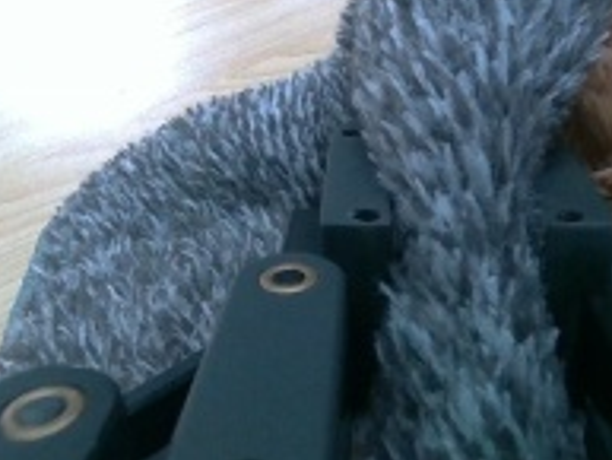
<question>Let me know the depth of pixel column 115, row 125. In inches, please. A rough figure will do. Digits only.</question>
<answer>10</answer>
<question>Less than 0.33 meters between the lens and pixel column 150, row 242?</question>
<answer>Yes.</answer>
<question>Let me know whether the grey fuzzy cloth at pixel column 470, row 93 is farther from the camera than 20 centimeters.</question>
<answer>No.</answer>
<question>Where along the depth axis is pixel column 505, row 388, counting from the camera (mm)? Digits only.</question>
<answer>75</answer>
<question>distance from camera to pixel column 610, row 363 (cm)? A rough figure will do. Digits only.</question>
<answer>7</answer>
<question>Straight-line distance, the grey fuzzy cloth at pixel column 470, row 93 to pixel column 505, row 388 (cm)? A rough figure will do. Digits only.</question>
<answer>4</answer>
